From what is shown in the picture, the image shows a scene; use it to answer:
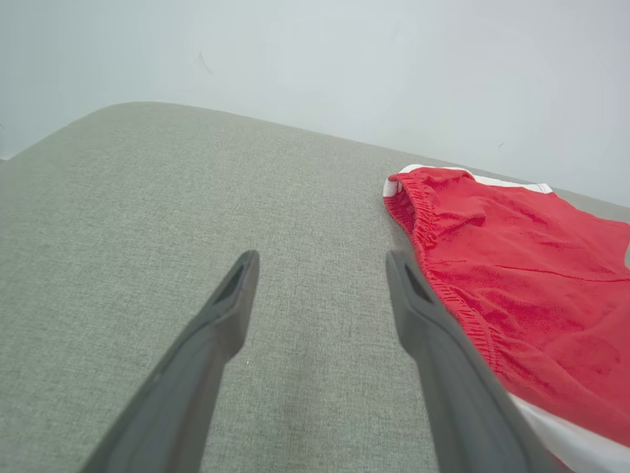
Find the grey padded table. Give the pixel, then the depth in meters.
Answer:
[96,230], 0.223 meters

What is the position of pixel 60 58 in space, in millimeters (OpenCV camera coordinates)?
(-464, -323, 553)

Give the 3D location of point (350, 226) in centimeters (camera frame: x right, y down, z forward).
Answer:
(3.0, -0.8, 26.4)

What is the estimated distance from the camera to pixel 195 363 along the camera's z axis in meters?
0.068

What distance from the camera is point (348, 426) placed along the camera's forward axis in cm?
16.4

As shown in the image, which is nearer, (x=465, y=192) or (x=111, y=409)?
(x=111, y=409)

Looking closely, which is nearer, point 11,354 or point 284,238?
point 11,354

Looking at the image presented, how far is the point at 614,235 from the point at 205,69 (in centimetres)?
62.8

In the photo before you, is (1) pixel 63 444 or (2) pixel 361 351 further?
(2) pixel 361 351

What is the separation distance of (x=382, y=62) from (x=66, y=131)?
46.0 cm

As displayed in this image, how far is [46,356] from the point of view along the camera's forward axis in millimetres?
161

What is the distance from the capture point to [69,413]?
0.148 metres

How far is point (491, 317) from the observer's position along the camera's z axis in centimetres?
20.3

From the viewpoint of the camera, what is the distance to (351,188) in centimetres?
31.1

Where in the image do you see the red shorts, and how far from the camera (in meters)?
(556,282), 0.240 meters

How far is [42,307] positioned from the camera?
6.99 inches

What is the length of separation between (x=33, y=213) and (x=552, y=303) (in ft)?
1.244

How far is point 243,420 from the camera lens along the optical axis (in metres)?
0.158

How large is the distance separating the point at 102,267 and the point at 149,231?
0.039m
